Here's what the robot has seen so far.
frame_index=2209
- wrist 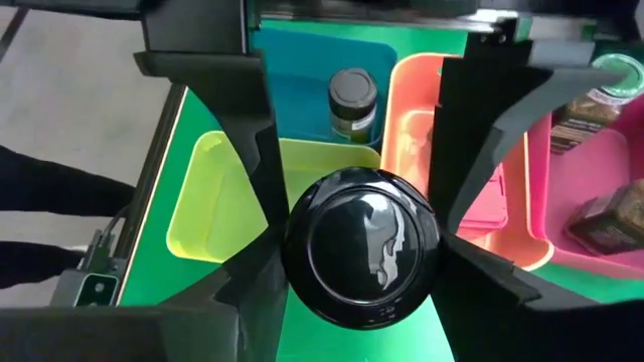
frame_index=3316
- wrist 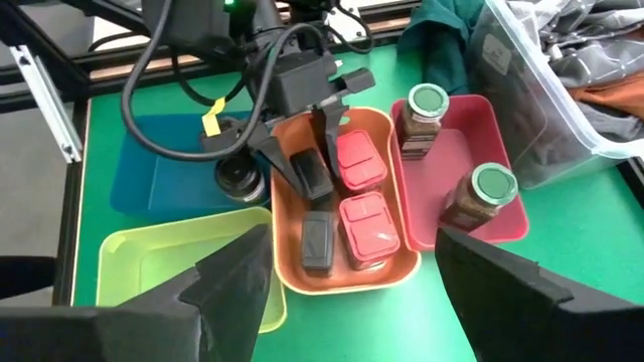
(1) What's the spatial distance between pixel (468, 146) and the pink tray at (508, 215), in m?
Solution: 0.122
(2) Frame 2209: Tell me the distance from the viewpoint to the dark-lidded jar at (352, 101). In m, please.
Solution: 0.284
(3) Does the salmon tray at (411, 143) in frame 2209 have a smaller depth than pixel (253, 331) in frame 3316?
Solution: no
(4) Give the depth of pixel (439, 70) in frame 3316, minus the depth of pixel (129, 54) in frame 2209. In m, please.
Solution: -1.118
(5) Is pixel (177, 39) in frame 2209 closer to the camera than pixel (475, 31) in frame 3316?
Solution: yes
